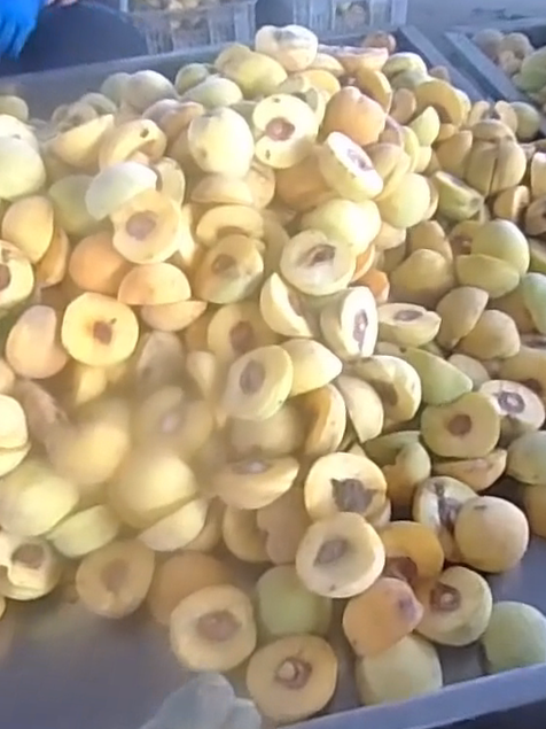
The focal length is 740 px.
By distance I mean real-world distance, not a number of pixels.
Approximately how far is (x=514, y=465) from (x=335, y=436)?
154 millimetres

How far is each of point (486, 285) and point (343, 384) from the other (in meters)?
0.21

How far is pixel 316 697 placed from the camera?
0.48 m

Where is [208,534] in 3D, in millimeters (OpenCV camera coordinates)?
(-51, 134, 585)

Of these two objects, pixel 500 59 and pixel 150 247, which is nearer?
pixel 150 247

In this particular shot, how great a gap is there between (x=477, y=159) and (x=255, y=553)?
508mm

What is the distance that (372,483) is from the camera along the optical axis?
1.838 ft

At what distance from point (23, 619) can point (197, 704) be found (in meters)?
0.33

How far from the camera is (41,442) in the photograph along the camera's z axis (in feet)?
1.91

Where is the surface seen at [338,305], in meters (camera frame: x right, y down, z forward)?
(0.055, -0.048, 0.611)

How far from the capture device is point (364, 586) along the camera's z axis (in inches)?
19.80

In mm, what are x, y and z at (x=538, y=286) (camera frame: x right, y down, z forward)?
(260, -76, 722)

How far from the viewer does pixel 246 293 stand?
632 mm

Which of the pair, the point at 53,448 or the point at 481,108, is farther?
the point at 481,108

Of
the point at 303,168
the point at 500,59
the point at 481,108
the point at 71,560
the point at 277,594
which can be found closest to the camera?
the point at 277,594

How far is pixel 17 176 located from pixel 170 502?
31.4 centimetres

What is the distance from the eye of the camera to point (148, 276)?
598mm

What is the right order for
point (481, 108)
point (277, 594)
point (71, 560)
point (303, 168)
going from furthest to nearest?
point (481, 108) > point (303, 168) > point (71, 560) > point (277, 594)

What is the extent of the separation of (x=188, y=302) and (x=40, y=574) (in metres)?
0.24

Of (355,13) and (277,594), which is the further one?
(355,13)

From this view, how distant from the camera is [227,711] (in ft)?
1.03

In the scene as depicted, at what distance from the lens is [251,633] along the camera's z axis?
1.723 feet

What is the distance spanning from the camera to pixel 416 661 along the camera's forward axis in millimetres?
499
